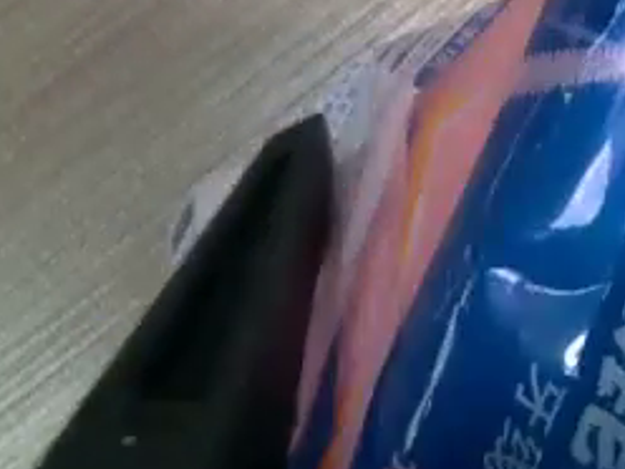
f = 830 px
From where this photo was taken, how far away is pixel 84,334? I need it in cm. The range from the camera to pixel 84,334 is 21.5 cm.
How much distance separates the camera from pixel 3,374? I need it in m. The z-distance from the camera to pixel 3,374 is 0.218 m.
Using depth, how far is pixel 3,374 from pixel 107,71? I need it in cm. The vector from pixel 3,374 to pixel 107,71 has a length of 7.6 cm.
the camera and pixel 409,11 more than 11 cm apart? Yes.
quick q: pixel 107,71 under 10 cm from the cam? No.
